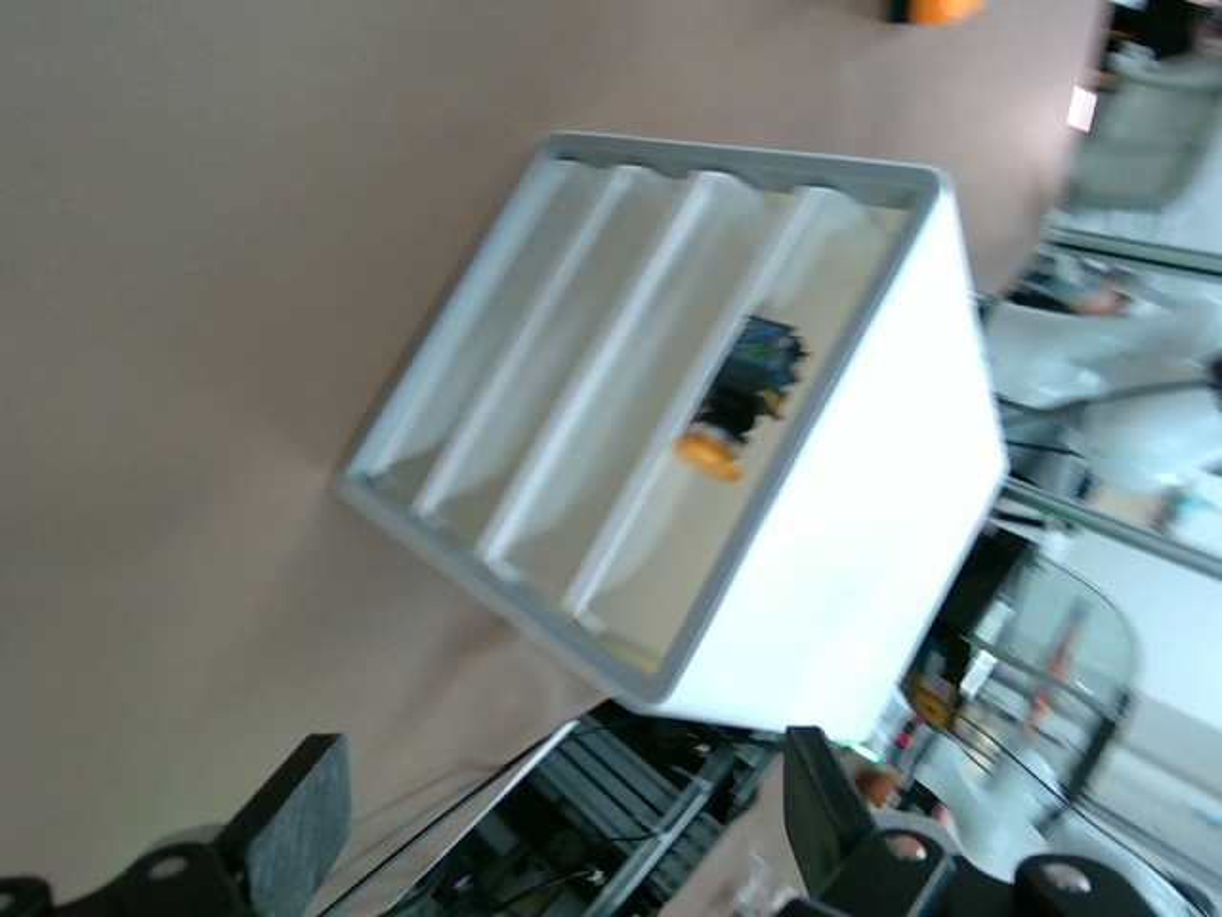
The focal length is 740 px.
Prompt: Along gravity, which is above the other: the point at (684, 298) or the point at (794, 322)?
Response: the point at (794, 322)

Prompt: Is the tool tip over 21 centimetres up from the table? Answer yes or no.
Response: yes

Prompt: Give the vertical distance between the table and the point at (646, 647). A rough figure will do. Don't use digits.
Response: twenty-six centimetres

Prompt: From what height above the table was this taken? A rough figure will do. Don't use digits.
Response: forty-three centimetres

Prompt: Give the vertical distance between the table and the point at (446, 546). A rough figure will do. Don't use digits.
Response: twelve centimetres

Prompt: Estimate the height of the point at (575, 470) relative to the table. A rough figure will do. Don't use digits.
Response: sixteen centimetres

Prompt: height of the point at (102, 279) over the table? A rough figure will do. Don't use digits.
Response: zero centimetres

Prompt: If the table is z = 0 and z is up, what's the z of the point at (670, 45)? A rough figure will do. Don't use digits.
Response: zero centimetres

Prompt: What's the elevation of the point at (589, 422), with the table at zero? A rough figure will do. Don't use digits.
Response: sixteen centimetres

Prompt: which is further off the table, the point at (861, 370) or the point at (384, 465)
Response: the point at (861, 370)

